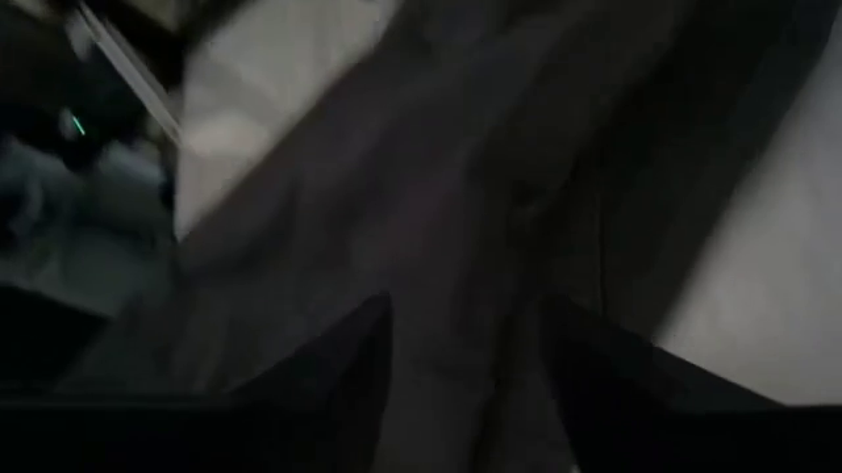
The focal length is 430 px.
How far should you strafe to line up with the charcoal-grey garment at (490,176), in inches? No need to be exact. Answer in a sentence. The side offset from the fingertips to the charcoal-grey garment at (490,176) works out to 1 in to the right.
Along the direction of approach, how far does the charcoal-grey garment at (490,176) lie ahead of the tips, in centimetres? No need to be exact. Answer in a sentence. The approach-axis offset between the TCP and the charcoal-grey garment at (490,176) is 11 cm.
